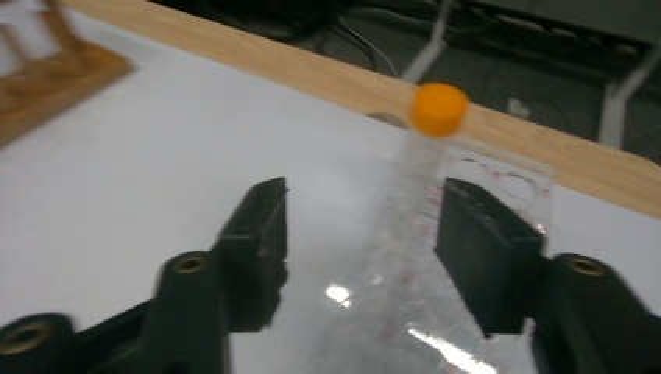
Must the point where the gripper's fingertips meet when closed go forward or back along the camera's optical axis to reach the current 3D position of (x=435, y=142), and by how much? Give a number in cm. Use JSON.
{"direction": "forward", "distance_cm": 2.1}

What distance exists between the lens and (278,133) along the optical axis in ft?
0.945

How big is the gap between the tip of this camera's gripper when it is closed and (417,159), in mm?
48

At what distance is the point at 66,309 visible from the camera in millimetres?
192

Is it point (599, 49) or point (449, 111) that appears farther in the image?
point (599, 49)

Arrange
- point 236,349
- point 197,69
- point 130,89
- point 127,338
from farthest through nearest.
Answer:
point 197,69 > point 130,89 > point 236,349 > point 127,338

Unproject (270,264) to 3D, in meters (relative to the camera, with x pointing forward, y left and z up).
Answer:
(0.079, 0.014, -0.018)

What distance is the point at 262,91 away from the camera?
12.78 inches

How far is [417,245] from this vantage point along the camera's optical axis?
202mm

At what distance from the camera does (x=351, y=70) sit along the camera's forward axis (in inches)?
15.20

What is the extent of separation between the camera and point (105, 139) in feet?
0.914

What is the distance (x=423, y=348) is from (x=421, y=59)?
1474mm

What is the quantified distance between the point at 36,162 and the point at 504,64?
169.9cm

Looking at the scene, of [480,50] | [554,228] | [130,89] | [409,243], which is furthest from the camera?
[480,50]

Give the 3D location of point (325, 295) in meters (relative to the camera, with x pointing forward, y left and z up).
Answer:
(0.201, 0.003, -0.065)

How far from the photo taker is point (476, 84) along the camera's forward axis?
4.651ft

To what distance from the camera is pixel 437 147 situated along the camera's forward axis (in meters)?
0.136

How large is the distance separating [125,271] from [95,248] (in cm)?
2.9

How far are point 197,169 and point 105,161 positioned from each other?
7.4 centimetres

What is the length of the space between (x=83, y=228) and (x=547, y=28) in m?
2.109

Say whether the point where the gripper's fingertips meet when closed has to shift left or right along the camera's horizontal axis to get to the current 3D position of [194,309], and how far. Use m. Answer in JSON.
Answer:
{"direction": "left", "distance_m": 0.031}

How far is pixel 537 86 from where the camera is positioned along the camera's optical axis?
55.96 inches

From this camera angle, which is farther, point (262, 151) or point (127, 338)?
point (262, 151)

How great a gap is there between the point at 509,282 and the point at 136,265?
213 mm

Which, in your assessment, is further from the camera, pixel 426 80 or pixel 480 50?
pixel 480 50

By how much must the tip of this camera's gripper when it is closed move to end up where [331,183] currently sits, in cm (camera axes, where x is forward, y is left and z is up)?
(14.3, 0.8, 0.9)

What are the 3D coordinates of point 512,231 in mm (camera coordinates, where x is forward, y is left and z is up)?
(70, -38, -9)
